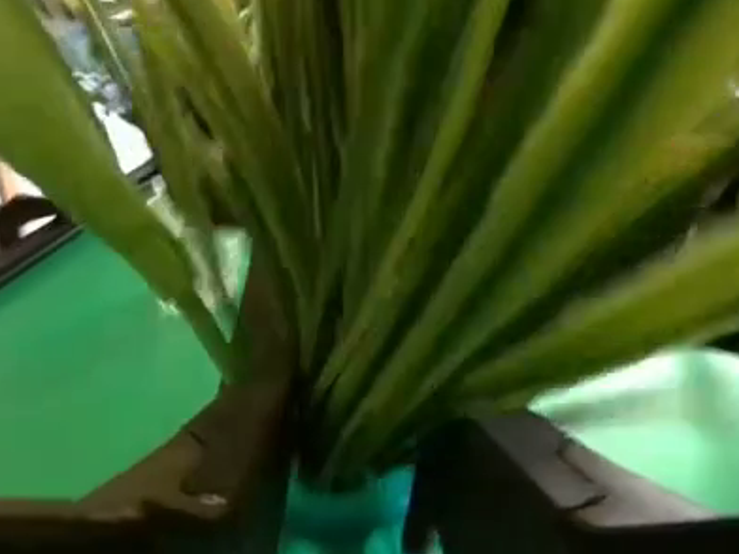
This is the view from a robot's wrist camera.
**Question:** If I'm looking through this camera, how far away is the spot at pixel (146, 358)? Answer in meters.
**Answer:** Around 0.380 meters.

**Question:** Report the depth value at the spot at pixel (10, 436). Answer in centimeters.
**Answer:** Looks like 31.7 centimeters.

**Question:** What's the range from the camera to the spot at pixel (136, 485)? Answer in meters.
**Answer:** Looks like 0.061 meters.

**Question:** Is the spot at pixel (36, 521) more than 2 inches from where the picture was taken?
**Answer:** no

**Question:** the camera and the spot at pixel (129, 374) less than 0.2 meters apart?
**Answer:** no

